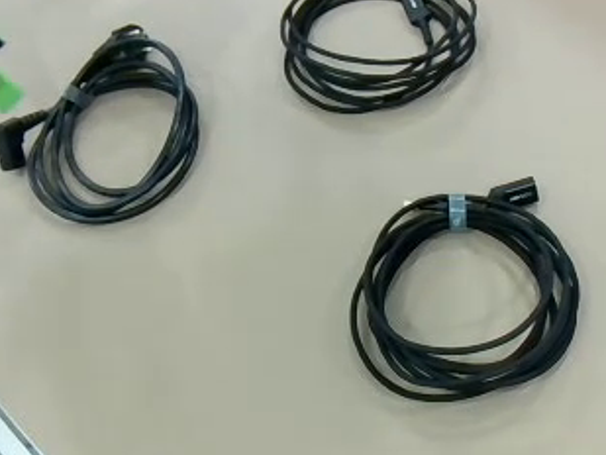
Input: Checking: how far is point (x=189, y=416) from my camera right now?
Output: 44.3 centimeters
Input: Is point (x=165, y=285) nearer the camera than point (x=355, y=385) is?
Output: no
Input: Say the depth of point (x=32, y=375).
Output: 48.5 centimeters
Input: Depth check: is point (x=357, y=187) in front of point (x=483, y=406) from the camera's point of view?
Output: no
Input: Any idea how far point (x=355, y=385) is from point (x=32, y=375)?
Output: 23.8 centimeters
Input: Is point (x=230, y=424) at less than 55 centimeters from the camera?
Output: yes
